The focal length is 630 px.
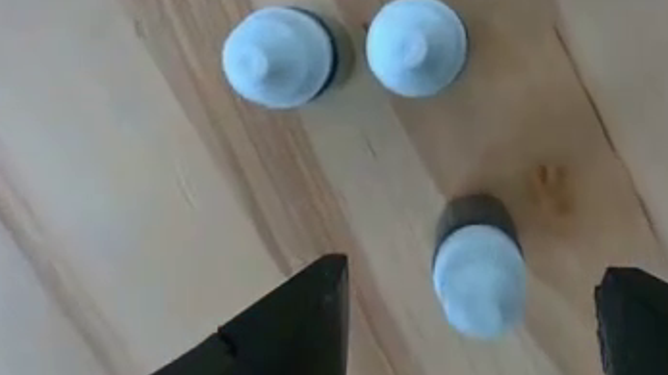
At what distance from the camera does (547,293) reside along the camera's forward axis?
146 mm

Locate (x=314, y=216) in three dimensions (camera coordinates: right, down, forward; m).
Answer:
(-0.004, 0.007, 0.152)

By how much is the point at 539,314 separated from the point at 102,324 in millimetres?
111

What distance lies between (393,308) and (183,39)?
0.08 metres

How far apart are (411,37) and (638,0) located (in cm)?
6.4

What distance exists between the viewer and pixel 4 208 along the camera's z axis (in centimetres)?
16.6

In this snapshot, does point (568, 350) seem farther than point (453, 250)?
Yes

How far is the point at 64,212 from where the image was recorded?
0.16 meters

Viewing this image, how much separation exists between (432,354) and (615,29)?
0.09 metres

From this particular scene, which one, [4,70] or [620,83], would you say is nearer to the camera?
[620,83]

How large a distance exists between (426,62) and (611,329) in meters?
0.05

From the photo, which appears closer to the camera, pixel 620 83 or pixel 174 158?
pixel 620 83

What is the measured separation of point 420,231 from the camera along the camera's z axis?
14.8 centimetres

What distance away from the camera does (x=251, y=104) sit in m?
0.15

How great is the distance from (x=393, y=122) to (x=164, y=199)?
0.193ft

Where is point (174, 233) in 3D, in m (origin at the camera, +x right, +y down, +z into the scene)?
(-0.038, 0.011, 0.160)

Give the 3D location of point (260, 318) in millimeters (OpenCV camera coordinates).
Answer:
(-9, 17, 81)

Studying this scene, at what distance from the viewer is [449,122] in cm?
14.1

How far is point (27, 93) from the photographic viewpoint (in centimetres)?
15.8

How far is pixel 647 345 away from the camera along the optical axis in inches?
3.21

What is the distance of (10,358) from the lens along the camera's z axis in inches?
6.96
